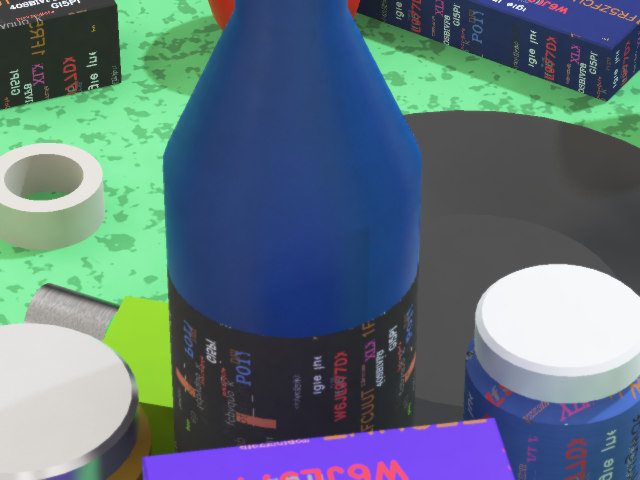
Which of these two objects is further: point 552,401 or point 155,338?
point 155,338

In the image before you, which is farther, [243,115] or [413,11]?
[413,11]

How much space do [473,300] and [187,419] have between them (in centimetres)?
22.8

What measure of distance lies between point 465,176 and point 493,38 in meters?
0.102

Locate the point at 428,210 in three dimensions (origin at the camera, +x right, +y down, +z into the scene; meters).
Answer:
(0.044, -0.012, 1.024)

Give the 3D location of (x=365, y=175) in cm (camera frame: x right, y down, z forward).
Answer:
(1.3, -1.8, 71.5)

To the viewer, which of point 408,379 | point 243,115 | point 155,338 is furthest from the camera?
point 155,338

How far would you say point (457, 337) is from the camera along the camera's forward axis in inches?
37.90

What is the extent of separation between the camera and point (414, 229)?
0.743 metres

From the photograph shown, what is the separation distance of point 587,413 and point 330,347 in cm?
9.9

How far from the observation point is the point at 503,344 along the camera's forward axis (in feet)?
2.595

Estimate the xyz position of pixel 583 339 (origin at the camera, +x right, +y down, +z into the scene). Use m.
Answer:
(0.082, 0.031, 0.793)

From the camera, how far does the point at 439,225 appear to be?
40.09 inches

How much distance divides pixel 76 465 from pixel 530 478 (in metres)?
0.146

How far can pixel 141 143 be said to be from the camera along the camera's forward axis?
3.510 feet

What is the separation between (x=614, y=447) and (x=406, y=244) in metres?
0.113

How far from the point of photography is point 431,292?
0.984 meters

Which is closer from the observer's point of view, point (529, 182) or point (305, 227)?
point (305, 227)

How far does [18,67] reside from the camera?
42.50 inches

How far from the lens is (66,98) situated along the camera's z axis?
1.096 m

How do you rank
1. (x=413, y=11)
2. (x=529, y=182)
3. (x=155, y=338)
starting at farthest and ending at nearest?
(x=413, y=11) > (x=529, y=182) > (x=155, y=338)

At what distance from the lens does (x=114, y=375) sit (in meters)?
0.799

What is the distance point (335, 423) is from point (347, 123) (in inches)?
3.94
